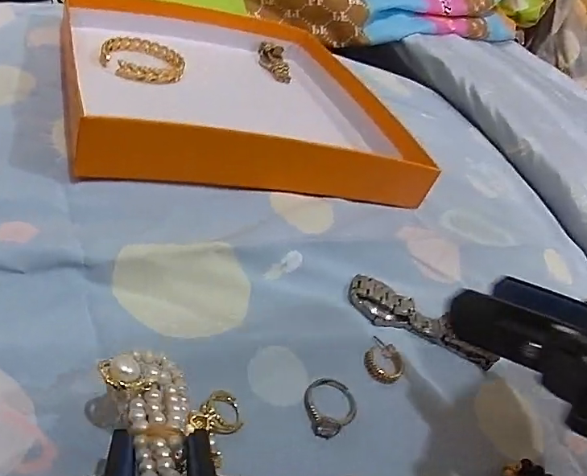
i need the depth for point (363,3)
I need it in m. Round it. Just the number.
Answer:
0.54
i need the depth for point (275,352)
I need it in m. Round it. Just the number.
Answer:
0.18
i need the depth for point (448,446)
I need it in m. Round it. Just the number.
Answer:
0.19
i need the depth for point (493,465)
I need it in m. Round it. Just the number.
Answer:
0.19
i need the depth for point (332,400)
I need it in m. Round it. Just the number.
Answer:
0.18
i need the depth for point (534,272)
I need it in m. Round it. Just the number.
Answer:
0.33
